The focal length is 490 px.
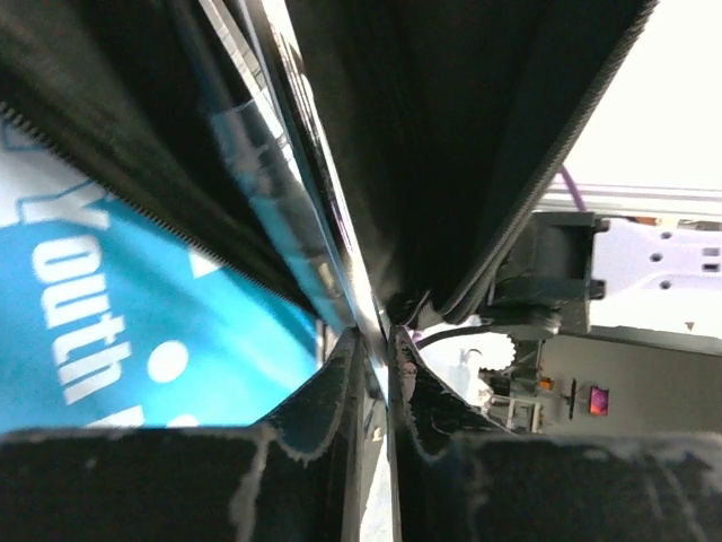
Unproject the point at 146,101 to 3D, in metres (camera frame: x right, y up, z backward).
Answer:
(-0.048, 0.038, -0.111)

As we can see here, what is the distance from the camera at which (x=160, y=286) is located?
0.449 ft

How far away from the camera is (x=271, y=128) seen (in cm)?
11.2

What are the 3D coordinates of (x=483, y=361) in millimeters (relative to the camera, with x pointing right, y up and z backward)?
(195, -144, -766)

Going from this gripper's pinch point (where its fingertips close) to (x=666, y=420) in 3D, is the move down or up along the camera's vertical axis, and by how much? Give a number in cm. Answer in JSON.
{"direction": "down", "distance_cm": 134.5}

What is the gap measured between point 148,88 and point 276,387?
112 millimetres

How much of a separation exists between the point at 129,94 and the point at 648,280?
30.1 centimetres

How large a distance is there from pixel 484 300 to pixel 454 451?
332 mm

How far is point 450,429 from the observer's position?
7.3 centimetres

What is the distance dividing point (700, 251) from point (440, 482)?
12.91 inches

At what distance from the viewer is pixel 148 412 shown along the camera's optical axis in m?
0.14

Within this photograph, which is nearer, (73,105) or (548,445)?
(548,445)

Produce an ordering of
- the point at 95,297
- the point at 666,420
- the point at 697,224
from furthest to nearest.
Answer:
the point at 666,420 → the point at 697,224 → the point at 95,297

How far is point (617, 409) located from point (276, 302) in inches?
204.06

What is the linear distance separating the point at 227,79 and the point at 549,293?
0.870 ft

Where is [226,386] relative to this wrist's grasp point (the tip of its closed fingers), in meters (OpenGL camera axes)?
(-0.049, -0.019, -0.012)

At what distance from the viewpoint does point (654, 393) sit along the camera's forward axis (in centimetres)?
439.5

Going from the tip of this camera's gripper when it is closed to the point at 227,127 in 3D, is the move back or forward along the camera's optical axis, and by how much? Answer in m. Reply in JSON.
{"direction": "back", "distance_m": 0.037}

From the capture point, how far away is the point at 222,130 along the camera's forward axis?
113 millimetres

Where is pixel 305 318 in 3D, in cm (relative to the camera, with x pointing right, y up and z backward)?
(-2.2, -1.9, -19.5)

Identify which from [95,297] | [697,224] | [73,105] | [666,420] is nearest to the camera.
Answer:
[73,105]

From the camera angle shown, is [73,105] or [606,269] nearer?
[73,105]

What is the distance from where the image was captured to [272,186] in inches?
4.78

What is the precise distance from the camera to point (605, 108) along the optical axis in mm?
582

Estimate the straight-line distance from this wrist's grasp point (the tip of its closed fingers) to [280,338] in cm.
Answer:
4.8

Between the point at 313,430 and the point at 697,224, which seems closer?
the point at 313,430

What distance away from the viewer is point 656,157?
62.0 cm
